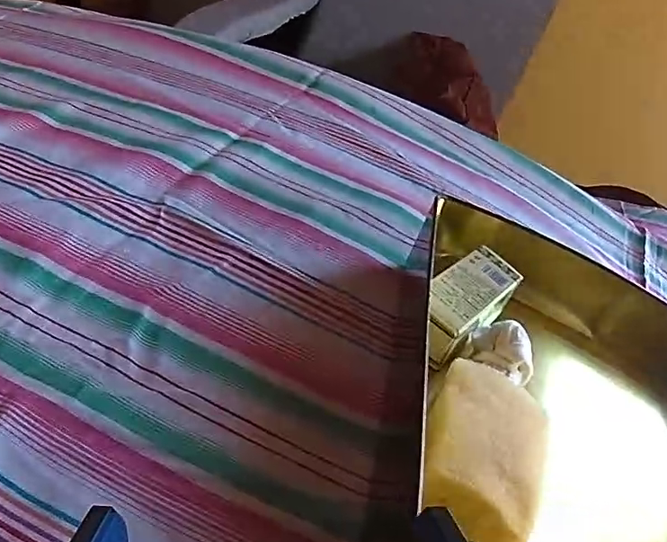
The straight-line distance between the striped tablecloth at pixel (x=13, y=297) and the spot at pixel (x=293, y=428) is 14.5cm.
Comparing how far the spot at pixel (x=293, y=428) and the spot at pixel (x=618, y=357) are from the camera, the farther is the spot at pixel (x=618, y=357).
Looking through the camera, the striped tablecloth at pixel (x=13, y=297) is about 22.9cm away.
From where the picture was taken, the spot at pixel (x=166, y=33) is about 49.5cm away.
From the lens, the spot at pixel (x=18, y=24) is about 45.7cm away.
